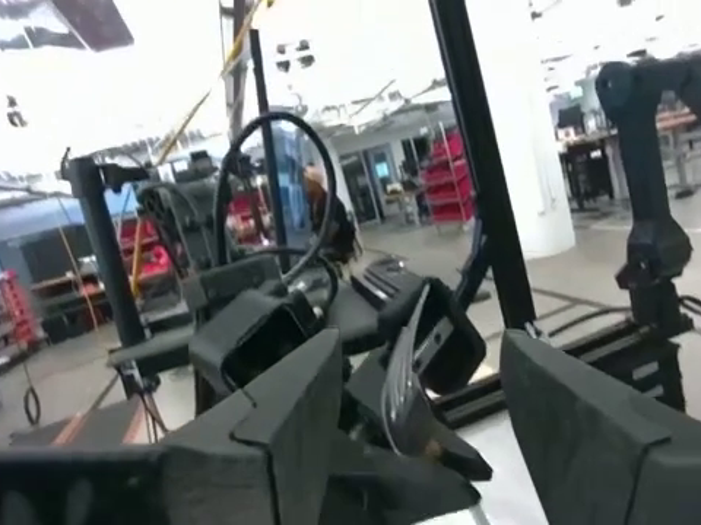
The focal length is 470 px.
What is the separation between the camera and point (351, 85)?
16.577ft

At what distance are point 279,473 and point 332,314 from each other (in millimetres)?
1035

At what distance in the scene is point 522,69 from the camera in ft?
13.13

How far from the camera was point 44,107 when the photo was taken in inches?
182.33

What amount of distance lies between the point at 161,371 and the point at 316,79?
4.61m

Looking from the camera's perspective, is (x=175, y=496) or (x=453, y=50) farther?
(x=453, y=50)

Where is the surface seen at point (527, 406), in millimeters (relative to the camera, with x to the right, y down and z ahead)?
(34, 27, 88)

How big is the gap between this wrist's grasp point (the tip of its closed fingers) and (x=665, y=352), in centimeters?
83.1

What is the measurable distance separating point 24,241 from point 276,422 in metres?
5.77

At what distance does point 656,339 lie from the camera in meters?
0.74

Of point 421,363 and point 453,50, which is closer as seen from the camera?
point 421,363

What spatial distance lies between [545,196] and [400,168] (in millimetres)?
1725

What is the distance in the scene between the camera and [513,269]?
0.65 meters

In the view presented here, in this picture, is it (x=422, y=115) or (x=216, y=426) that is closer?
(x=216, y=426)

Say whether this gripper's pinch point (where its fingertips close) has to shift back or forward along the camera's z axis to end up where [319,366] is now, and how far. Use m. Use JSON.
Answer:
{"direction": "back", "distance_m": 0.025}

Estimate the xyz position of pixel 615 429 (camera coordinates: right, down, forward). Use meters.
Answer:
(0.036, 0.022, 0.061)

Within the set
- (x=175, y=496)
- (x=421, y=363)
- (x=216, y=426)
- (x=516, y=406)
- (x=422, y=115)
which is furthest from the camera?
(x=422, y=115)

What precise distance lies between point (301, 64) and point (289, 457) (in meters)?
5.42

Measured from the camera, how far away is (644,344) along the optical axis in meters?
0.75

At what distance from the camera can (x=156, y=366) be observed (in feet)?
3.21

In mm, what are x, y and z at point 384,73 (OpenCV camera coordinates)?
(369, -2002, 5003)

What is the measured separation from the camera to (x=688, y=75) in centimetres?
60.6

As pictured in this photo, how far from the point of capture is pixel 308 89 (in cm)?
506.5

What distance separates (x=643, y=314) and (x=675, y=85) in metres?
0.35

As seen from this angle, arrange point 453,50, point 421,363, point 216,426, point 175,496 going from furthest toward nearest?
point 453,50, point 421,363, point 216,426, point 175,496

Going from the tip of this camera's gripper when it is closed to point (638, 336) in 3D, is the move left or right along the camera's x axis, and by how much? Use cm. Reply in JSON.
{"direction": "right", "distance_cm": 46.2}

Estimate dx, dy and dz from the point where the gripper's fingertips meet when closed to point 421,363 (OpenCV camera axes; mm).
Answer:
(25, 39, 165)
